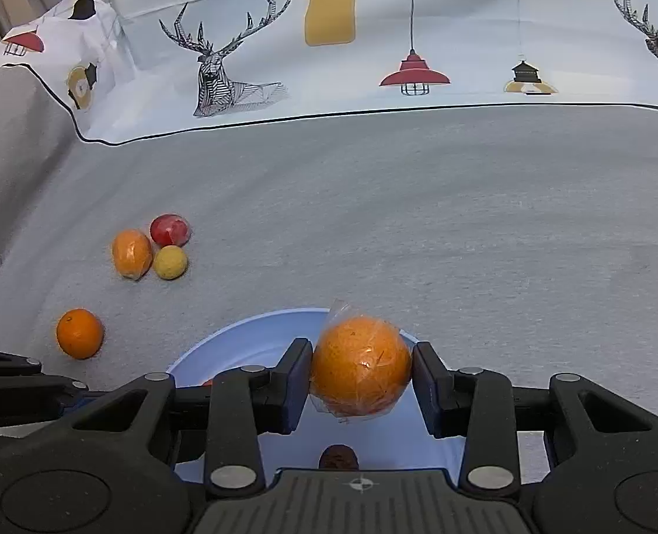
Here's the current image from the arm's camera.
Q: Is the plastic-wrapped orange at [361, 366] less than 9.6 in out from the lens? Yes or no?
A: Yes
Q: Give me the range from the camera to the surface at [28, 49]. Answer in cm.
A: 42.1 cm.
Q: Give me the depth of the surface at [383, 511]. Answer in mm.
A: Estimated at 52 mm.
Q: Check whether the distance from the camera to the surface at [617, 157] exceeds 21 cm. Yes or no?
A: Yes
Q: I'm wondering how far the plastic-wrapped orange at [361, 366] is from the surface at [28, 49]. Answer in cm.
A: About 59.4 cm.
